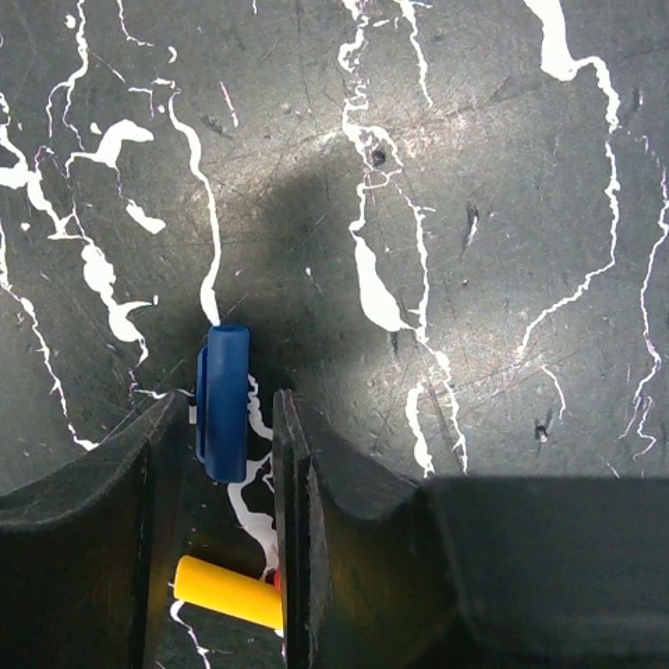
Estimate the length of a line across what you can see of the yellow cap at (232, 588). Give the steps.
Physical size ≈ 1.1 cm
Edge pixels: (224, 612), (237, 575)
Apparent size = √((237 − 224)² + (612 − 575)²) = 39 px
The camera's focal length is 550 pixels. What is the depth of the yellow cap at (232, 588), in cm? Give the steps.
Depth = focal length × physical size / apparent size = 550 × 1.1 / 39 = 15.5 cm
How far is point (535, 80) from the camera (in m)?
0.131
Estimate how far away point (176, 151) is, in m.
0.141
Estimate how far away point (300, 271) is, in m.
0.145
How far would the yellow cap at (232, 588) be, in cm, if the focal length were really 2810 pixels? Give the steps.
Depth = focal length × physical size / apparent size = 2810 × 1.1 / 39 = 79.3 cm
